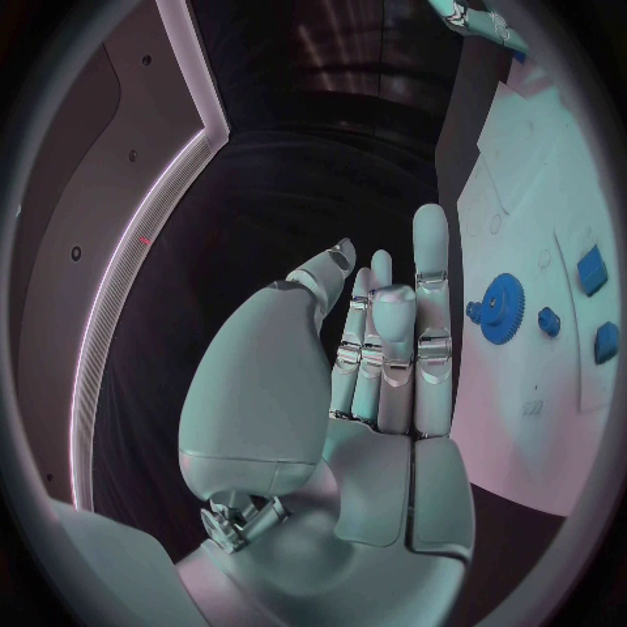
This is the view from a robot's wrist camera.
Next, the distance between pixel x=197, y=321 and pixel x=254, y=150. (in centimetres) A string stretched from pixel x=197, y=321 to pixel x=254, y=150 would measure 103.6 centimeters.
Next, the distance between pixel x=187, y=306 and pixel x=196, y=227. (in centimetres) A string stretched from pixel x=187, y=306 to pixel x=196, y=227 would measure 42.8 centimeters.
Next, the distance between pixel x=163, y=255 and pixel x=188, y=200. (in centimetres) A string stretched from pixel x=163, y=255 to pixel x=188, y=200 would measure 38.6 centimeters.
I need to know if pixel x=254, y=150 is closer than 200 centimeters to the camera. Yes.
